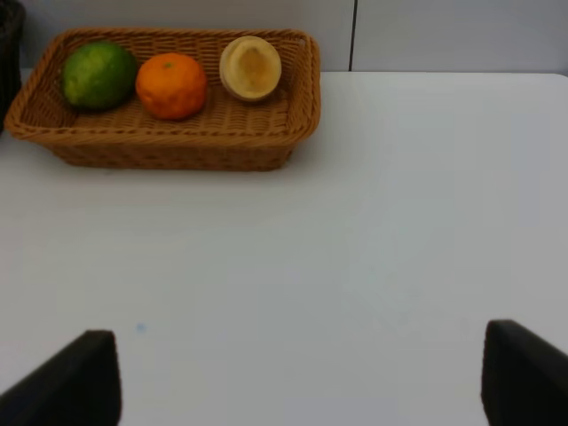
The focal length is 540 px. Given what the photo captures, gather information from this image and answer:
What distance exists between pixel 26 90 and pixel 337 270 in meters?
0.376

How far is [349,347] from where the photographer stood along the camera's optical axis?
0.441 m

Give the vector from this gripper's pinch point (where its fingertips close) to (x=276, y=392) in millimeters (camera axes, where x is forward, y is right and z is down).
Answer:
(292, -10, 105)

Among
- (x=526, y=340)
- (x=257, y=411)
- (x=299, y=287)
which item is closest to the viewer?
(x=526, y=340)

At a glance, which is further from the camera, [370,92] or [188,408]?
[370,92]

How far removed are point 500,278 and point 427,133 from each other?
0.218 m

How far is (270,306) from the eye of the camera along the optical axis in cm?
46.9

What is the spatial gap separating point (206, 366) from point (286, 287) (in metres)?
0.100

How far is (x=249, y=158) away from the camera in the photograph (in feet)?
1.881

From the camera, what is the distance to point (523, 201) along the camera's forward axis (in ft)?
1.857

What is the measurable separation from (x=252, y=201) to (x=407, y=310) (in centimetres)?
19.3

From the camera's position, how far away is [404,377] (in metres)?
0.423

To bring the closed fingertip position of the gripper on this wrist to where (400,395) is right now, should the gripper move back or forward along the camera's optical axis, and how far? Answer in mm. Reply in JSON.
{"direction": "forward", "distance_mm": 292}

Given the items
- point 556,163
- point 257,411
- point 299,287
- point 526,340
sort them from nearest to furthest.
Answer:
point 526,340
point 257,411
point 299,287
point 556,163

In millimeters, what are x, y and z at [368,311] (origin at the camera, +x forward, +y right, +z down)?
(466, 71, 83)

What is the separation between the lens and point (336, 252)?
51.3cm

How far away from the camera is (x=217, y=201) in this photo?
56.0cm

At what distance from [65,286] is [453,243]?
36.1cm

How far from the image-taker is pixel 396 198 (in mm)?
567

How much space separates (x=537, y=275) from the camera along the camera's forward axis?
49.8 cm

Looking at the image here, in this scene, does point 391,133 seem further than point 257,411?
Yes

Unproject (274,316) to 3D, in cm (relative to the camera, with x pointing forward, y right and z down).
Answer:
(46.1, -1.0, 8.7)

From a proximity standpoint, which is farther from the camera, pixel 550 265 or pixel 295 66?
pixel 295 66

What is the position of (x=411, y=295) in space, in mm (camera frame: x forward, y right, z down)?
(479, 111, 71)

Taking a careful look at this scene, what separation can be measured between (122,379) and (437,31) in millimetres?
567

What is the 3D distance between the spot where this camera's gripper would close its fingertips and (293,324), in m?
0.341

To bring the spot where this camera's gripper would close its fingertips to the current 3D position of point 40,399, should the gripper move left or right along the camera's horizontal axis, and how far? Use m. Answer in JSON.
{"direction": "left", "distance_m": 0.042}
